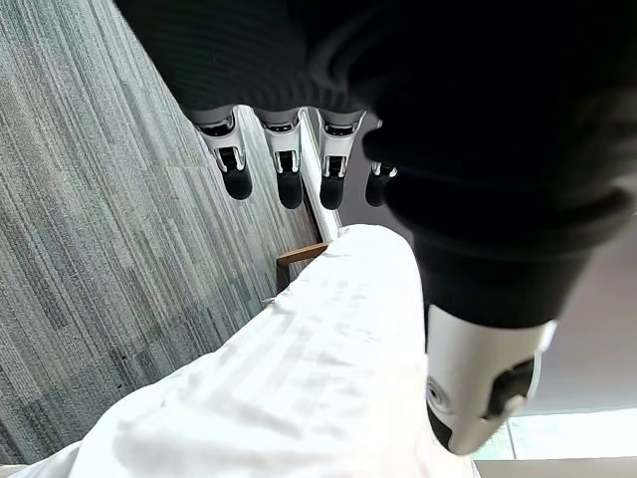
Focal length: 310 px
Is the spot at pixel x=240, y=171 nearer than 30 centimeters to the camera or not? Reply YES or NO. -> YES
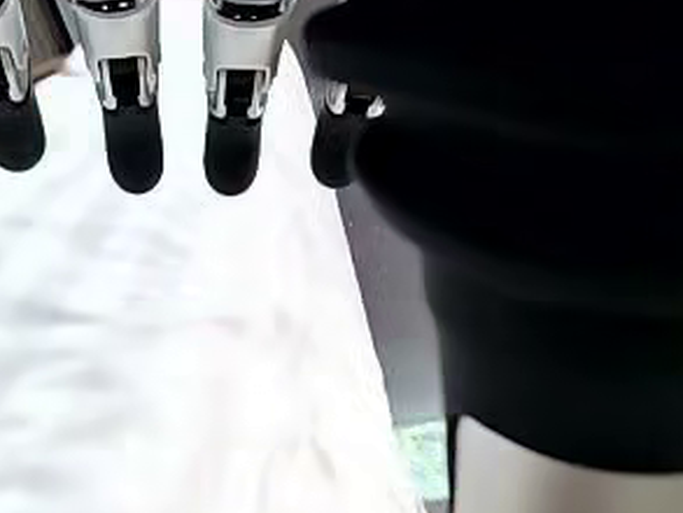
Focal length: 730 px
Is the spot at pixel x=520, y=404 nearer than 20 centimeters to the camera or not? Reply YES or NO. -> YES
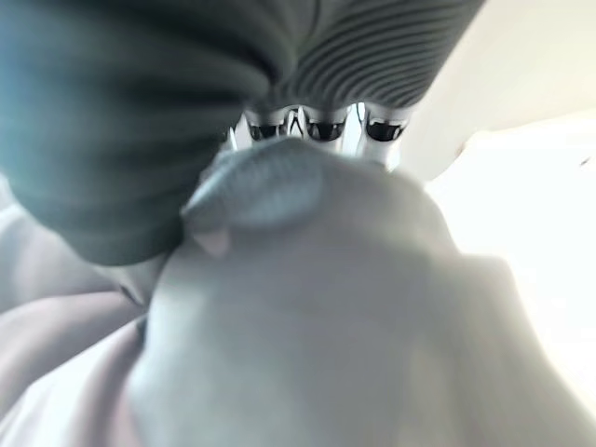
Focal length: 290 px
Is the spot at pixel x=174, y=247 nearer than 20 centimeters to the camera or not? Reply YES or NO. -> YES
